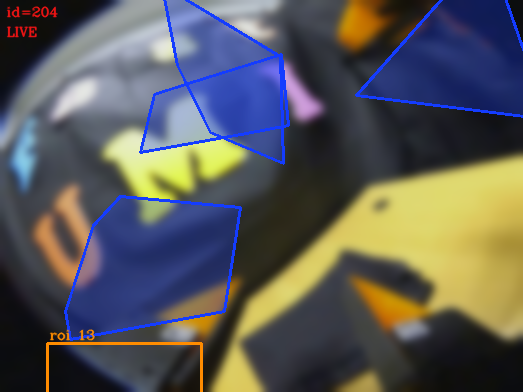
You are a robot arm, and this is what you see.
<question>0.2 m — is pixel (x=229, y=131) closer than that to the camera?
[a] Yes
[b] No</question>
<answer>[b]</answer>
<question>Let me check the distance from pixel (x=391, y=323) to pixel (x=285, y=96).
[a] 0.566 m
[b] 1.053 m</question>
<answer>[a]</answer>
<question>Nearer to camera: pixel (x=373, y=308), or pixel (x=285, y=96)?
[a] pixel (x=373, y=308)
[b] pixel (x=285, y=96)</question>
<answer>[a]</answer>
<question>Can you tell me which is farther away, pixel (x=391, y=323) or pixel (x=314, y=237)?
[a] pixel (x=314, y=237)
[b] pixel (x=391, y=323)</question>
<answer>[a]</answer>
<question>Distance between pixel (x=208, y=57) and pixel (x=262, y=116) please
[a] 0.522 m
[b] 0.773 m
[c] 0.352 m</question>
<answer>[c]</answer>
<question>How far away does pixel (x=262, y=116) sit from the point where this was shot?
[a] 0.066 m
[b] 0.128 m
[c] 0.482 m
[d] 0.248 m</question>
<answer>[c]</answer>
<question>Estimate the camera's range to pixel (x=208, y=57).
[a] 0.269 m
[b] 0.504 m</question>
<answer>[b]</answer>
